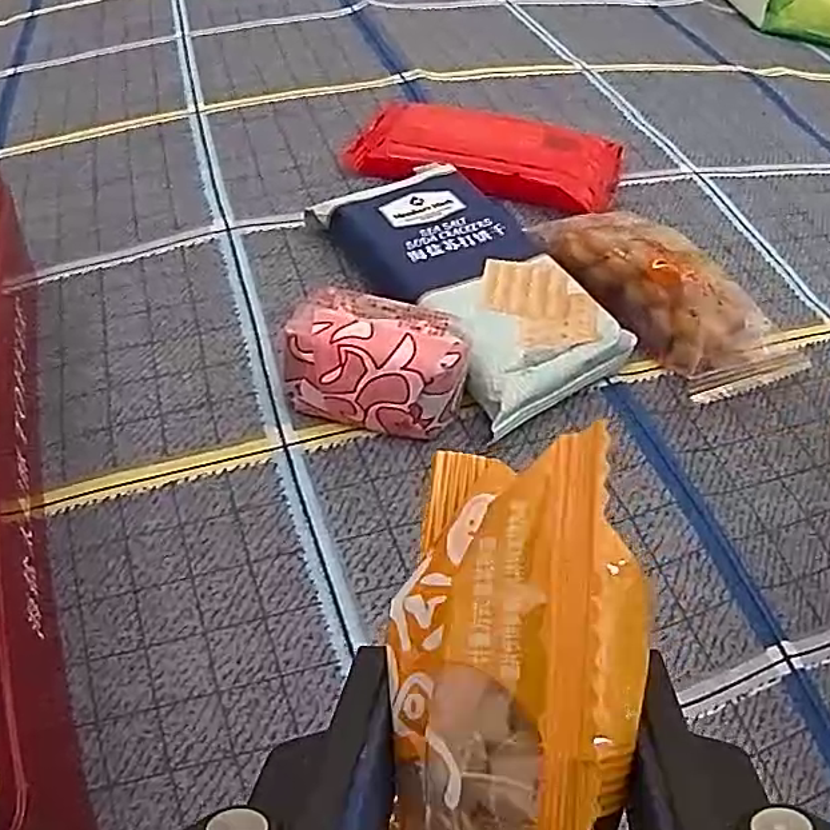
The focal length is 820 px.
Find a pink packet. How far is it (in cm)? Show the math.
Pixel: (372, 364)
Opposite edges: (282, 341), (463, 387)
Span in the image = √((463 - 282)² + (387 - 341)²) = 187 px
True span ≈ 5.2 cm
Distance from the camera = focal length · true span / span in the image = 820 · 5.2 / 187 = 22.8 cm
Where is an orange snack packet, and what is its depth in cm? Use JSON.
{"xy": [517, 665], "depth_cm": 9.1}
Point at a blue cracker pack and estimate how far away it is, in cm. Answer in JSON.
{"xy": [477, 264], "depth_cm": 26.9}
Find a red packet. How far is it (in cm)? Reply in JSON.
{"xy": [483, 151], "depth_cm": 32.2}
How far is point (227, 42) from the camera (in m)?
0.40
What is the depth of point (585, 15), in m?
0.47
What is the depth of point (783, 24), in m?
0.49
